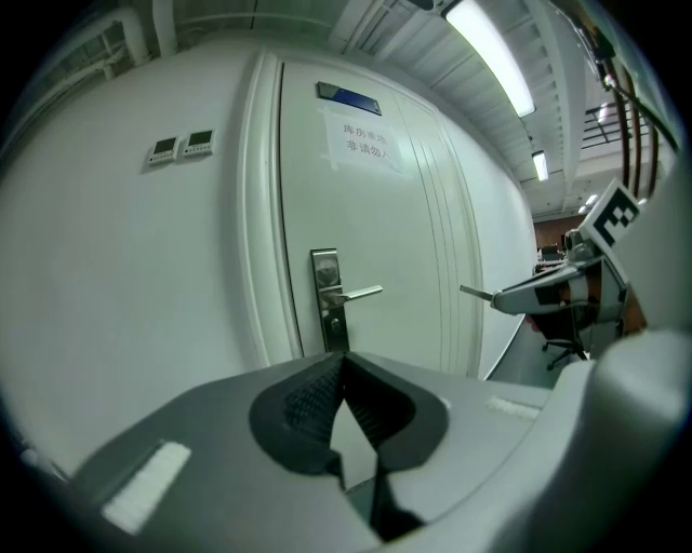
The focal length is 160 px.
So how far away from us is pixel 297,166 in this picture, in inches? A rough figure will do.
Approximately 15 in
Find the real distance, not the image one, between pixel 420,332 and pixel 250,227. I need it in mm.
Approximately 615 mm
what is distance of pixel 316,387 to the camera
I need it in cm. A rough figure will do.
Approximately 7 cm
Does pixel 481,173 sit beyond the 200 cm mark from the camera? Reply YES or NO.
NO
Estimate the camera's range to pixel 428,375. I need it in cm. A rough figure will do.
Approximately 7 cm
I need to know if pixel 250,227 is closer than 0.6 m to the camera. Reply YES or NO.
YES
